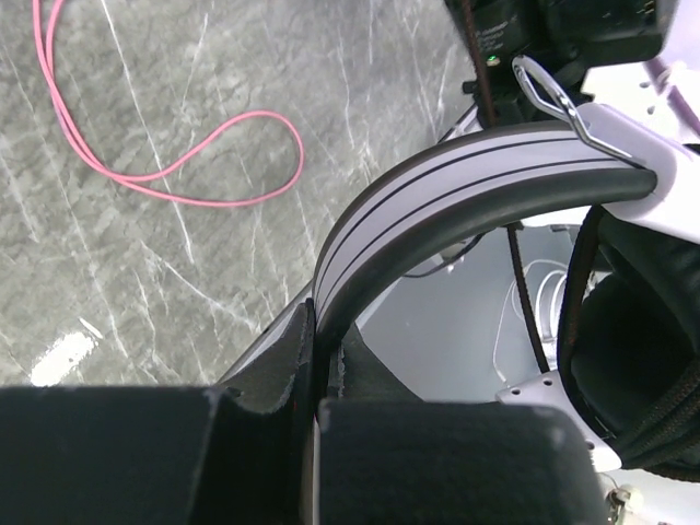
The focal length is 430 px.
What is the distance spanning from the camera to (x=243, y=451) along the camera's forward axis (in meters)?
0.045

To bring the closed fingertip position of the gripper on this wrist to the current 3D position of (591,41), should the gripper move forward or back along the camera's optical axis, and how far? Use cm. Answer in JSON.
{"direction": "forward", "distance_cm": 9.3}

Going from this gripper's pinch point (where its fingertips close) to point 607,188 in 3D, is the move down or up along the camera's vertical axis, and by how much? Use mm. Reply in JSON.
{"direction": "up", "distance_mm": 34}

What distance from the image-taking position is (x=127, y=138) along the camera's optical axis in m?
0.354

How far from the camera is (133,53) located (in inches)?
13.84

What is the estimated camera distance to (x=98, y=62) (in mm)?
337

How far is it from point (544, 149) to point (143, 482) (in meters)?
0.101

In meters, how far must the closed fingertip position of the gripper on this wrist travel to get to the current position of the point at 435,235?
0.066

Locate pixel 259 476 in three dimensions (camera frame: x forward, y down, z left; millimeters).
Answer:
(54, 27, 11)

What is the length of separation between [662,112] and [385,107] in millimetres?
312

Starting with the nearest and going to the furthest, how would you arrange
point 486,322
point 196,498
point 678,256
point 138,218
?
point 196,498
point 678,256
point 138,218
point 486,322

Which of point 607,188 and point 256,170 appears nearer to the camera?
point 607,188

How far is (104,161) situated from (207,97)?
0.356ft

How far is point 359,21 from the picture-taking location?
49.1 centimetres

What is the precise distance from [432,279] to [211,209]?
1.073 feet

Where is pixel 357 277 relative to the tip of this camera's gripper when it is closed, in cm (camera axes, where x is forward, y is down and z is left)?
(-4.8, -1.5, -0.8)

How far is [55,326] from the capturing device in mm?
333

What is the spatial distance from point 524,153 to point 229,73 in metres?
0.374

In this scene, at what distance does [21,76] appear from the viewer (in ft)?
1.010

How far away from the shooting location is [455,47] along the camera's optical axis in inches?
23.55

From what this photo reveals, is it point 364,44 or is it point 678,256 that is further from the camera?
point 364,44

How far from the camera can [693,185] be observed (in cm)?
9.1

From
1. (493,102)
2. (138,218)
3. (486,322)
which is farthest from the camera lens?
(486,322)

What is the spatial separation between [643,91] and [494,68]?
9.7cm

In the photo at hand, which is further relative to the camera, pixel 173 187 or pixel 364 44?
pixel 364 44

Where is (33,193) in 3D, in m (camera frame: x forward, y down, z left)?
(0.318, -0.054, 0.236)

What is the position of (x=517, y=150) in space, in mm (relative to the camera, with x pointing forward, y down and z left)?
(101, -27, -40)
